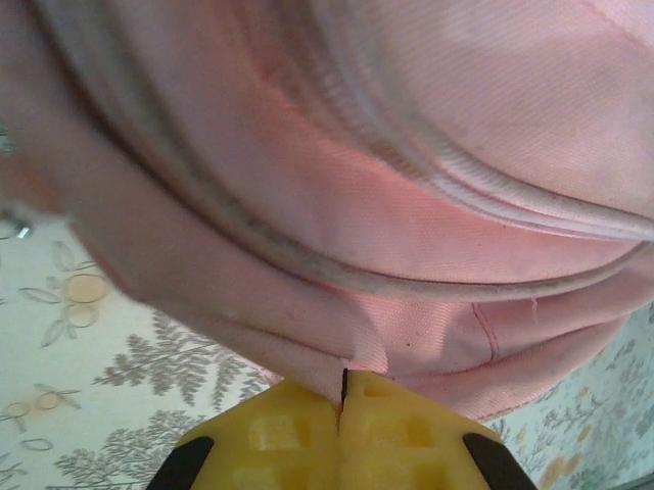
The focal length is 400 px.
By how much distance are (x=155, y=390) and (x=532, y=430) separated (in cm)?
32.5

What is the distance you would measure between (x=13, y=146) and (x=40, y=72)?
0.077 ft

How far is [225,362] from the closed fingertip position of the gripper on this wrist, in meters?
0.091

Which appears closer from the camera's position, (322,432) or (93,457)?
(322,432)

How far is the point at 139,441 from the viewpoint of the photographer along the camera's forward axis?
16.1 cm

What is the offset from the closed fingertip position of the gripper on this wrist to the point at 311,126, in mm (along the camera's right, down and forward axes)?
(-8, -73, 36)

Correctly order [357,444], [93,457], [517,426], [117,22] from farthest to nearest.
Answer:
[517,426], [93,457], [117,22], [357,444]

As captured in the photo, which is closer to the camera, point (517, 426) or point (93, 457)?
point (93, 457)

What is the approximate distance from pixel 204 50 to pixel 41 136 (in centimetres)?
5.1

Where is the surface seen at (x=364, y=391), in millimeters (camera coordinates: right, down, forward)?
(7, 29, 80)

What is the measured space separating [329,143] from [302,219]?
0.090 ft

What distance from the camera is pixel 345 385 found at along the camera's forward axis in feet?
0.268

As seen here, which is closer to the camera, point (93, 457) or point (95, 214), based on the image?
point (95, 214)

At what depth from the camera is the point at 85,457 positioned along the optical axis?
0.497ft

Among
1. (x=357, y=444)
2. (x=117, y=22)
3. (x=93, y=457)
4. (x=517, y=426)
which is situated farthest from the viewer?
(x=517, y=426)

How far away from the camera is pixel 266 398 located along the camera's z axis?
77mm

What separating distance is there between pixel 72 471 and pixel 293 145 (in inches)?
5.84

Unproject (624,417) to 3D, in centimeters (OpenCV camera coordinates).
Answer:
(34.2, 19.9, 45.8)

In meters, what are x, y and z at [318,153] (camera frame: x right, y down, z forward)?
(-0.004, -0.031, 0.132)

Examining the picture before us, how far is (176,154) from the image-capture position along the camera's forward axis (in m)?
0.114

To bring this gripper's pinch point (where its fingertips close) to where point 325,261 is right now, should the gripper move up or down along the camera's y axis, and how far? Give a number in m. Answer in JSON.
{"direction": "up", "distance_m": 0.029}

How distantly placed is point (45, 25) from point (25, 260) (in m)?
0.069

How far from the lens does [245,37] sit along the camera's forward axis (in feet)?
0.386

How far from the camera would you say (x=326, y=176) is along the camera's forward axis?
0.437 feet

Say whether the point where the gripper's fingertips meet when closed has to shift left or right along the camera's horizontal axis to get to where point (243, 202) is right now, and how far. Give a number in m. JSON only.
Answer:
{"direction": "left", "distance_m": 0.028}

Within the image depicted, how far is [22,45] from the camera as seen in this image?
10.4 centimetres

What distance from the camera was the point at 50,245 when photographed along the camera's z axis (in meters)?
0.126
